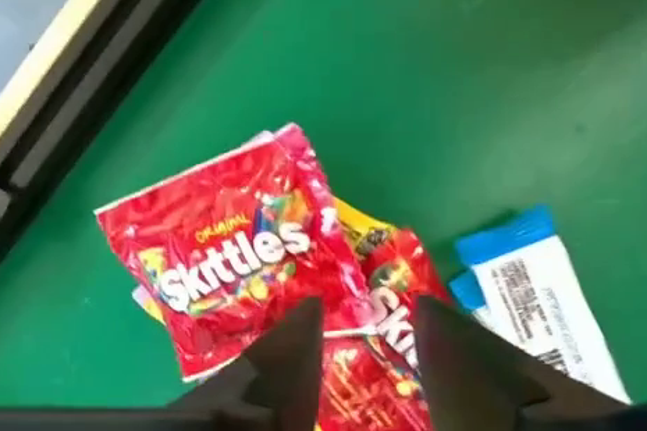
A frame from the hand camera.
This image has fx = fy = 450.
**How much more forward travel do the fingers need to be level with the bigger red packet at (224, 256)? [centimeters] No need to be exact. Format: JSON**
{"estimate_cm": 4}

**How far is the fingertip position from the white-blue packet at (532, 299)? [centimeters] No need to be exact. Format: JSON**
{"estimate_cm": 7}

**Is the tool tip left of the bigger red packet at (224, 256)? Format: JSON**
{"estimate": false}

